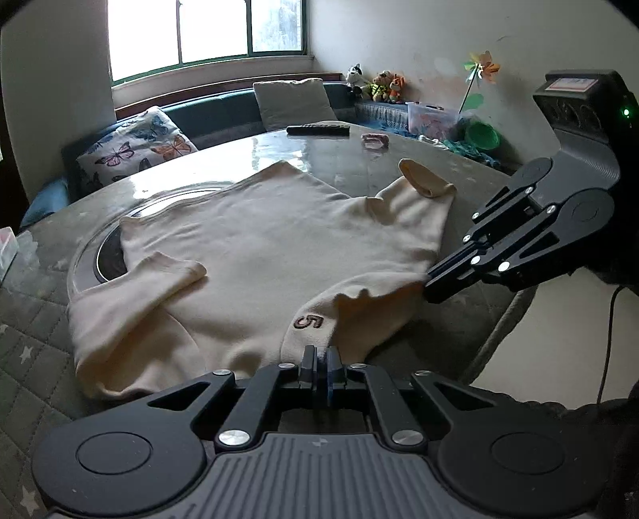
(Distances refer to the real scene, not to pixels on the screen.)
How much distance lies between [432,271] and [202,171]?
47.0 centimetres

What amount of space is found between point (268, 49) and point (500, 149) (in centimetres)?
236.2

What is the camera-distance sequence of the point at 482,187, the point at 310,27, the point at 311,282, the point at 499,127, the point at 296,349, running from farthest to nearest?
1. the point at 310,27
2. the point at 499,127
3. the point at 482,187
4. the point at 311,282
5. the point at 296,349

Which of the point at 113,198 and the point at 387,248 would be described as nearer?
the point at 387,248

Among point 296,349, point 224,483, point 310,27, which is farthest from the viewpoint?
point 310,27

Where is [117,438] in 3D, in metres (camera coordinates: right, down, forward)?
(-0.046, 0.035, 0.048)

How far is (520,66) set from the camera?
3.810 ft

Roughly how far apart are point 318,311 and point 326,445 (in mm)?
127

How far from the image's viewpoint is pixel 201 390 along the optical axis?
8.2 cm

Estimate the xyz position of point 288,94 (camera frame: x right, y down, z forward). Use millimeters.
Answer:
(-239, -1329, 1803)

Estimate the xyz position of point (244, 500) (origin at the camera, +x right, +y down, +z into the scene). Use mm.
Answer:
(-13, 37, 39)

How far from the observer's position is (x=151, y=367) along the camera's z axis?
0.164 m

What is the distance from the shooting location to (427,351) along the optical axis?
20.3 cm

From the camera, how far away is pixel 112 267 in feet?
0.941

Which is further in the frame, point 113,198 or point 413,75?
point 413,75

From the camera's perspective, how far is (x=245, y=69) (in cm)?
216.7

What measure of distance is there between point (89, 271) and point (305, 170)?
367 mm

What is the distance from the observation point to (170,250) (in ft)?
0.970

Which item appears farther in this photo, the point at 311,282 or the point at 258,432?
the point at 311,282

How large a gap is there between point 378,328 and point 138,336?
6.59 inches

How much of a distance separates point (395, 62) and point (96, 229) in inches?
97.64

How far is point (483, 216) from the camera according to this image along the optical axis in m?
0.191

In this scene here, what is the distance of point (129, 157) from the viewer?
1203 millimetres
